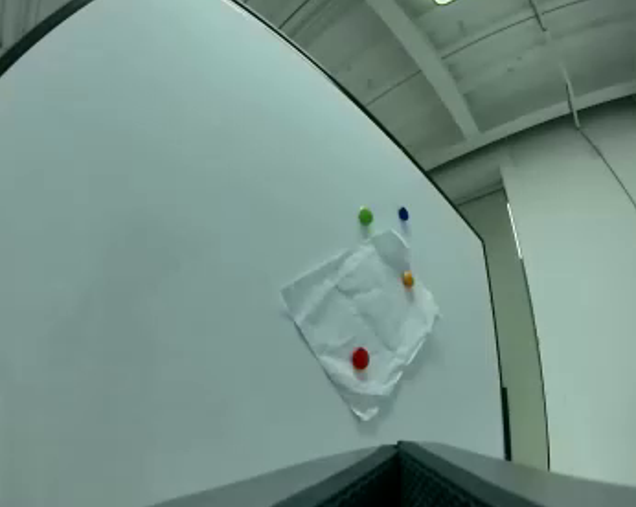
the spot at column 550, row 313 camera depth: 1.08 m
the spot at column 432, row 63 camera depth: 1.33 m
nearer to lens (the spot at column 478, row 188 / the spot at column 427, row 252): the spot at column 427, row 252
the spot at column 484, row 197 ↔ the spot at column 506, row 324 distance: 1.04 m
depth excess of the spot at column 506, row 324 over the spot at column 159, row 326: 1.10 m
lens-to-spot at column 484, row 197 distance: 1.88 m
